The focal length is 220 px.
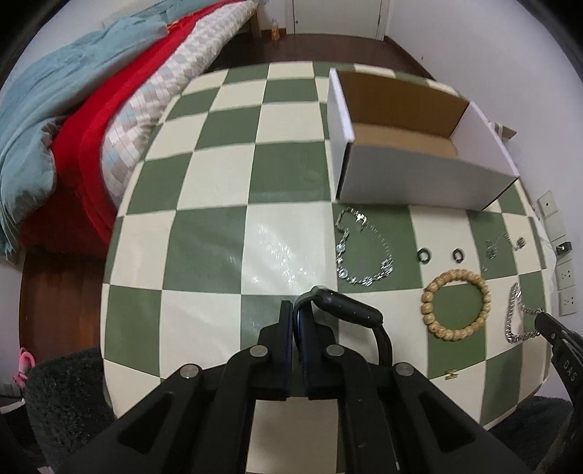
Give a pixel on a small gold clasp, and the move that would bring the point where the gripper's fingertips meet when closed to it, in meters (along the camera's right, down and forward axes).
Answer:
(452, 374), offset (0.141, 0.078, 0.006)

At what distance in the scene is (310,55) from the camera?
3.717 ft

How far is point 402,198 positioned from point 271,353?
0.18 metres

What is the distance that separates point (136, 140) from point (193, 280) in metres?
0.27

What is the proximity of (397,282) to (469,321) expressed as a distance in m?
0.09

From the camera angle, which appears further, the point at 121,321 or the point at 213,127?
the point at 213,127

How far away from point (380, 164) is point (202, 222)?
0.16 meters

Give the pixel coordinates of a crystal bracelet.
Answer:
(364, 252)

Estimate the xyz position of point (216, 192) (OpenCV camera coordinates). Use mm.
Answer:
(-76, -54, 206)

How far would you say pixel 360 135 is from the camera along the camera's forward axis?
22.5cm

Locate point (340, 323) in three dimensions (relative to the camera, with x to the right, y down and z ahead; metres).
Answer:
(0.036, 0.058, 0.161)

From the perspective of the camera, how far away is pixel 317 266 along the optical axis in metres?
0.18

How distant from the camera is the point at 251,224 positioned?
0.19 meters

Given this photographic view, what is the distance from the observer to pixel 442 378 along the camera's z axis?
137 millimetres

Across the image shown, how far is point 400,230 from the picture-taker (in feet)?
0.61

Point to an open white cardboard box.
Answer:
(412, 146)

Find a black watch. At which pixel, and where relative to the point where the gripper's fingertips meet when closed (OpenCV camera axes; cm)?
(350,310), offset (2.7, -0.5, -3.1)

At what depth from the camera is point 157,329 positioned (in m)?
0.16

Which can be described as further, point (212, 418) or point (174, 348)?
point (174, 348)

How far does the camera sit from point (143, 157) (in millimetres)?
235

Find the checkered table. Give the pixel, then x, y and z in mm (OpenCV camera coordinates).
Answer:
[219,175], at (-77, -74, 213)

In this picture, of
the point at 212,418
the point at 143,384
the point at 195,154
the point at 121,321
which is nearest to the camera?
the point at 212,418
